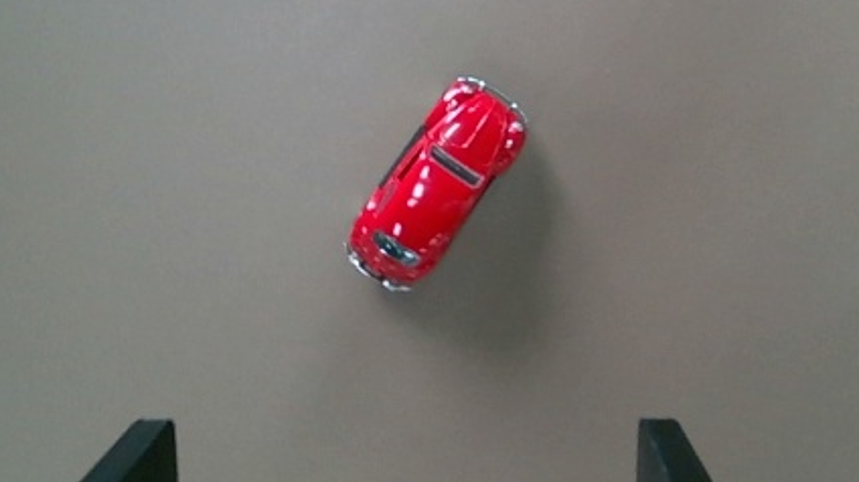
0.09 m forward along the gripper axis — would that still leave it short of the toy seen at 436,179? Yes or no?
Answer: Yes.
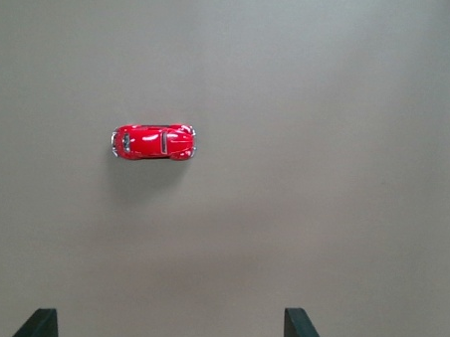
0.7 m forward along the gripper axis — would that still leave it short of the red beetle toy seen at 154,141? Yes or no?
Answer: No.
